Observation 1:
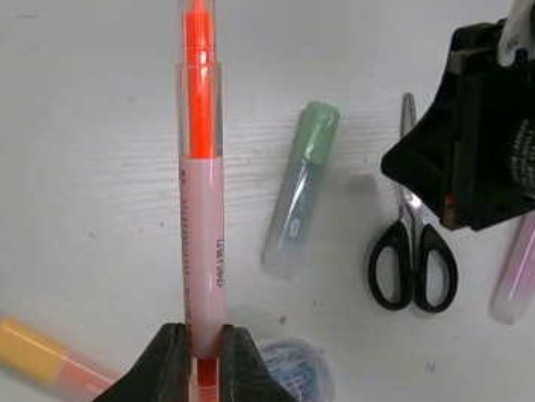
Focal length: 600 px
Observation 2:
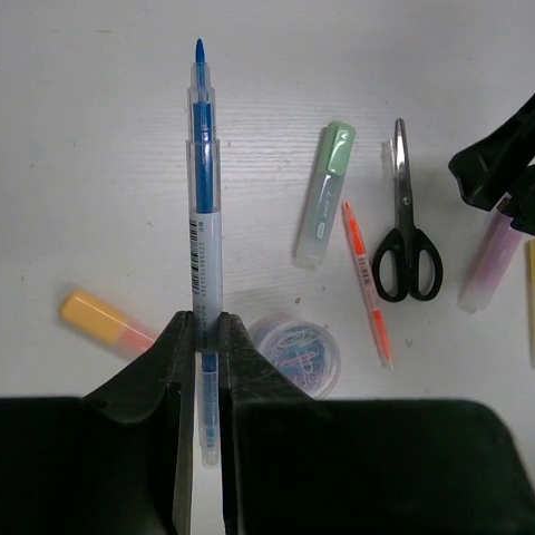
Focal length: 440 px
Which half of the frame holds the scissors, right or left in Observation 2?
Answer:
right
